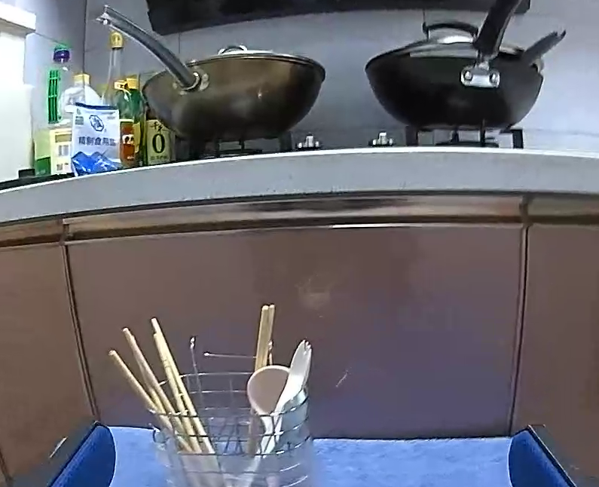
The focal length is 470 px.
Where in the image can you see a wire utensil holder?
(238, 473)

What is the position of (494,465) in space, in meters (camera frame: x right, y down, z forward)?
(0.214, 0.239, 0.433)

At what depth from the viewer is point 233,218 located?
515 mm

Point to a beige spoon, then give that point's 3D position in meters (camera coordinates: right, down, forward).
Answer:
(264, 385), at (-0.031, 0.123, 0.392)

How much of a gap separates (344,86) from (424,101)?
356 millimetres

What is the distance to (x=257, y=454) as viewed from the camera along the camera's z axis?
1.169 ft

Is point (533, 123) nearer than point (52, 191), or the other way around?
point (52, 191)

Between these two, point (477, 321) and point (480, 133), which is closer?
point (477, 321)

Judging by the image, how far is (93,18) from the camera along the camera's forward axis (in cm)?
108.4

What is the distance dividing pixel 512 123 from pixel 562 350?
0.409m

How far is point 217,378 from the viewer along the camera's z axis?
1.798 ft

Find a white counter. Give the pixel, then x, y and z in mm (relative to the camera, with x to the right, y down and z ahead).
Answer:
(340, 179), at (42, -68, 485)

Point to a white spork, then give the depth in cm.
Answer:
(299, 371), 34.7 cm

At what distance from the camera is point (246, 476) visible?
357 mm

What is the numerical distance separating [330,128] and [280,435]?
0.814 m

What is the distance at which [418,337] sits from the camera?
0.507 metres

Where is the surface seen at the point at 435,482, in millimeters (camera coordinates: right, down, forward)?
(141, 245, 419)

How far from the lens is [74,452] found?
8.8 centimetres

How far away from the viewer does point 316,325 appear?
0.520 meters

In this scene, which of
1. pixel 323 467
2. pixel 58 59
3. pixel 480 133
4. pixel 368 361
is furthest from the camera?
pixel 58 59

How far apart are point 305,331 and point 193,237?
6.59 inches
